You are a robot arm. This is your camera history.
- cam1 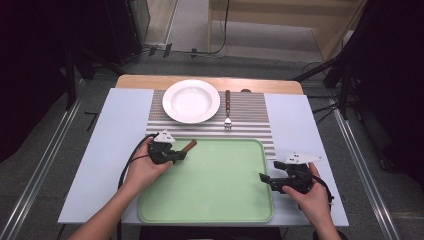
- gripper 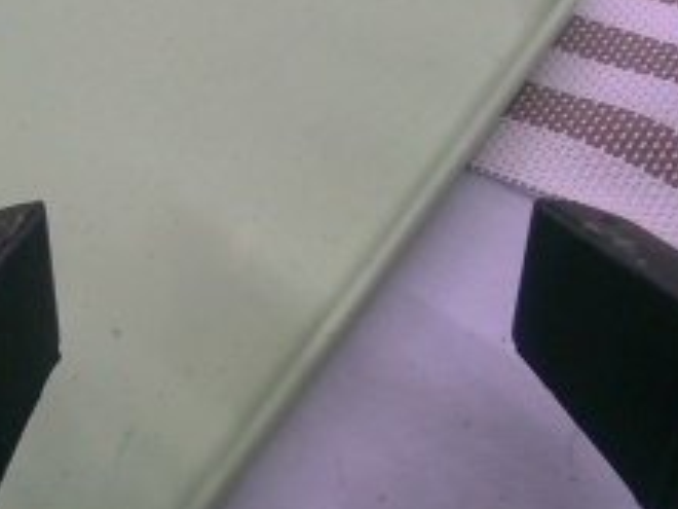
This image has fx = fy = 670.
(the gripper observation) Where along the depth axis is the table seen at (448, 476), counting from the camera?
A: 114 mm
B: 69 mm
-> A
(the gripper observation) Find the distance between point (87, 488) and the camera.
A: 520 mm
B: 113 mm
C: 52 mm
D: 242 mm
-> B
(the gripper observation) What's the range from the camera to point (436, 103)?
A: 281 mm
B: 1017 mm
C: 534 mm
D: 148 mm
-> D
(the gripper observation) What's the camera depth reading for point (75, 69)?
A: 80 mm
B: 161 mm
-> B
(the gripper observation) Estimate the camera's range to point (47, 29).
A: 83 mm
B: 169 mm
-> B
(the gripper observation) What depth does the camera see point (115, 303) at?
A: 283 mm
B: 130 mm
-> B
